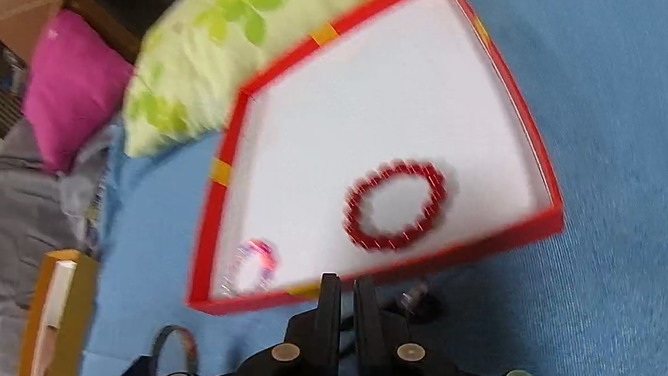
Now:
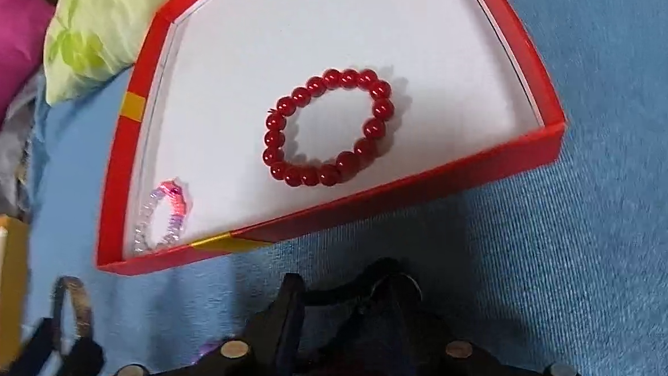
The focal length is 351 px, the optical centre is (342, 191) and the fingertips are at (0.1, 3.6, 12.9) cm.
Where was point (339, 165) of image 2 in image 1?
[405, 236]
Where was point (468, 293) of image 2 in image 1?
[496, 330]
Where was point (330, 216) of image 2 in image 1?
[396, 274]
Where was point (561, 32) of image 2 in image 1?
[576, 122]
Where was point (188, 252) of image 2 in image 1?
[274, 299]
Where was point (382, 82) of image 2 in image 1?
[437, 172]
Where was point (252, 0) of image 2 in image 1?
[327, 89]
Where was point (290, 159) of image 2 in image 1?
[367, 230]
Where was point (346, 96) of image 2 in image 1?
[410, 182]
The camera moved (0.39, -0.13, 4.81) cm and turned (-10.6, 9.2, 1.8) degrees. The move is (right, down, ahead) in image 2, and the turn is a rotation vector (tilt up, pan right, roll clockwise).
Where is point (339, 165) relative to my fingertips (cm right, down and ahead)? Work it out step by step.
Same point in image 1: (405, 236)
Lens distortion: small
Corrected for the turn = (405, 236) rotated by (10.6, -9.2, -1.8) degrees = (348, 169)
Shift in x = 348 - 339 = 9 px, too small to triangulate
Depth by eye ≈ 13.9 cm
Right of the camera = (x - centre x) * depth / focal length = (339 - 342) * 13.9 / 351 = -0.1 cm
Down from the camera = (y - centre y) * depth / focal length = (165 - 191) * 13.9 / 351 = -1.0 cm
Offset = (right, down, depth) - fingertips = (-0.1, -1.0, 13.9) - (0.1, 3.6, 12.9) = (-0.2, -4.6, 1.0) cm
Would the fingertips close on that exact spot? no
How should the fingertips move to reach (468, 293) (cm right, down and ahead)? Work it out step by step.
Same point in image 1: (496, 330)
Lens distortion: too large to triangulate
Depth by eye ≈ 10.9 cm
Right of the camera ≈ 4.2 cm
Down from the camera ≈ 3.4 cm
Offset = (right, down, depth) - fingertips = (4.2, 3.4, 10.9) - (0.1, 3.6, 12.9) = (4.1, -0.2, -2.0) cm
Would the fingertips close on that exact spot? maybe
